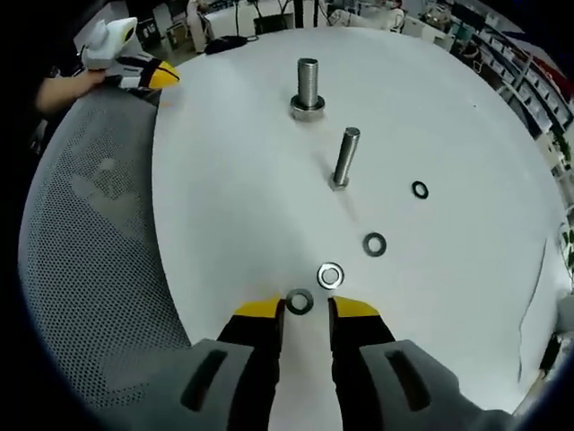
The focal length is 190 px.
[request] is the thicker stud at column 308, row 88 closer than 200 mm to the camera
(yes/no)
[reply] Yes.
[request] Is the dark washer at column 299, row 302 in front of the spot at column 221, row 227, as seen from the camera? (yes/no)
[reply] Yes.
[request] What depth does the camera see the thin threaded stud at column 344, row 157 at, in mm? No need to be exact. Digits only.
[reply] 119
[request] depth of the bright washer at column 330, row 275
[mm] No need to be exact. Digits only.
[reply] 130
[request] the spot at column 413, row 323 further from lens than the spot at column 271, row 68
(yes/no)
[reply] No.
